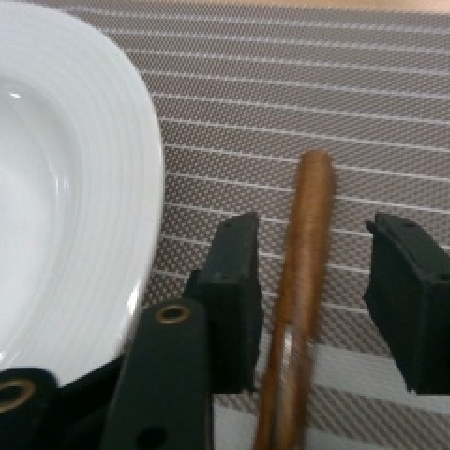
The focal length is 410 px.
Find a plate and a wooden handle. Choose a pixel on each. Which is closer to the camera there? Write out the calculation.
Plate: at (25, 182), depth: about 15.1 cm
Wooden handle: at (287, 374), depth: about 11.2 cm
Comparison: 11.2 < 15.1
Closer: wooden handle
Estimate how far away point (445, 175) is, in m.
0.14
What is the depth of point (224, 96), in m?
0.17
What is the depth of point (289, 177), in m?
0.15
